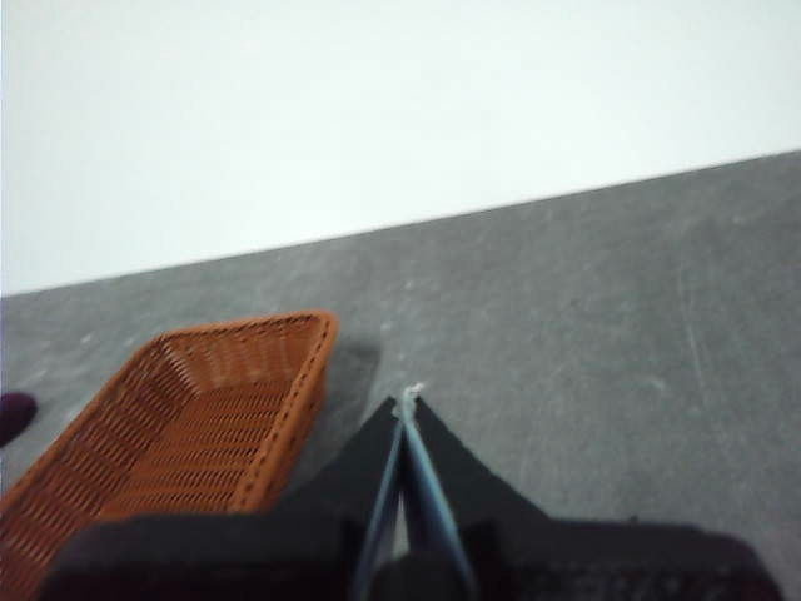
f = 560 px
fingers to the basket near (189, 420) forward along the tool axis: 31.3 centimetres
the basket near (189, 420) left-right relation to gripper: left
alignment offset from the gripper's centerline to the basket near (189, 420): left: 19.5 centimetres, down: 20.9 centimetres
